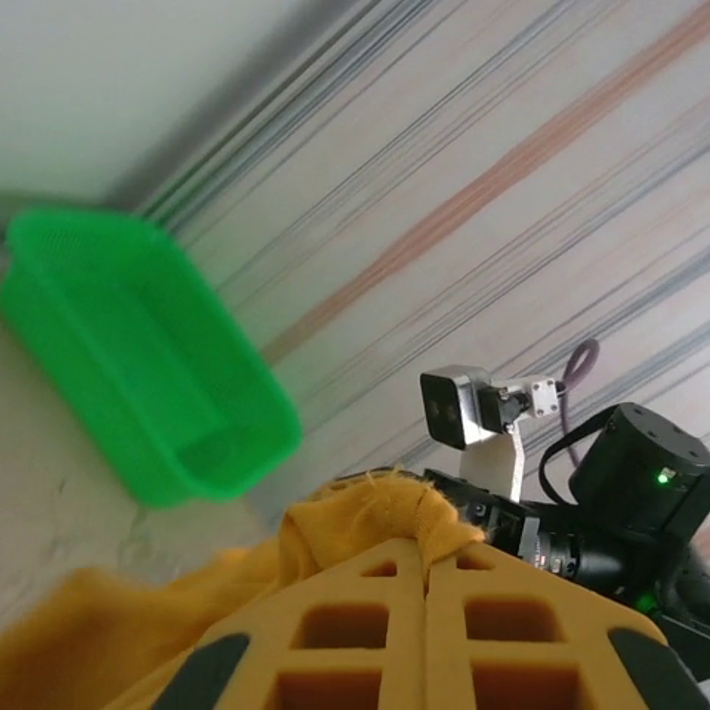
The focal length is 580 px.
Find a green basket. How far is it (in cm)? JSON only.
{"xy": [136, 340], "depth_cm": 76.9}
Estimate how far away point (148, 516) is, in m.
0.623
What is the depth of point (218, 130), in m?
0.763
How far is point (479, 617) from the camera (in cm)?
7.2
